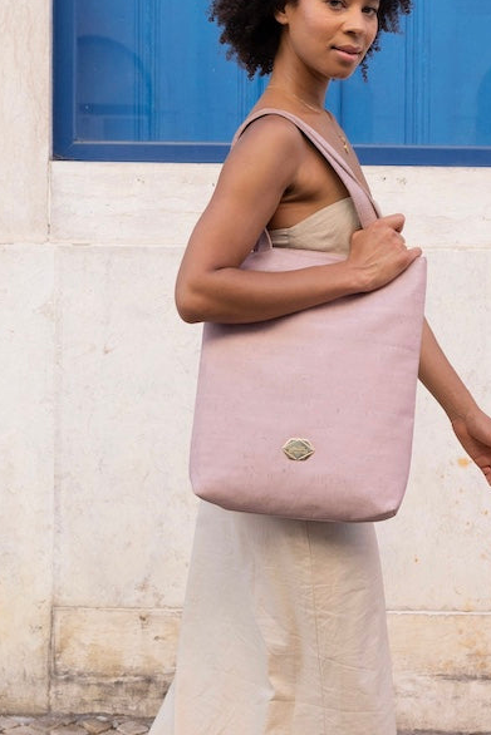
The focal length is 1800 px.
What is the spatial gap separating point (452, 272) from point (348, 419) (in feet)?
5.48

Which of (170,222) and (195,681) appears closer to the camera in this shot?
(195,681)

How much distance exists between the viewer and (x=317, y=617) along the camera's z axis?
305 centimetres

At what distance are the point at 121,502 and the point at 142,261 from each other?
0.62 m

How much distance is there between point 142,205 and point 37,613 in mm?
1084

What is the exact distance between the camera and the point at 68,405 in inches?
183

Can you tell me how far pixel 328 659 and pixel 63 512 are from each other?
1724 mm

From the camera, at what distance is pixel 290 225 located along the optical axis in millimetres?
2989

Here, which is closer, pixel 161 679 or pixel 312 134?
pixel 312 134

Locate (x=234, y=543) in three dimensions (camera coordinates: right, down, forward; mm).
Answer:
(-18, 298, 3089)

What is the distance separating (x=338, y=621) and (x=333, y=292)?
1.86ft

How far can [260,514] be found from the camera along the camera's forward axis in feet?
9.85

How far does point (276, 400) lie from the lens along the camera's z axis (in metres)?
2.91

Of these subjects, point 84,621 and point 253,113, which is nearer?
point 253,113

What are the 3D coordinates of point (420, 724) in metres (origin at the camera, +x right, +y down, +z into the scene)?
(0.45, 0.91, 4.65)

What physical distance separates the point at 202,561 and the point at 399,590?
156 centimetres

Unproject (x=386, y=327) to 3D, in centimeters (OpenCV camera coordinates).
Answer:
(23, -6, 292)

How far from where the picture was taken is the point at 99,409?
4635mm

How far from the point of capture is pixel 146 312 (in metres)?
4.58

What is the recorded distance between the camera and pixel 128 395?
15.2 ft

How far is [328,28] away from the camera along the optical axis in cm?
300
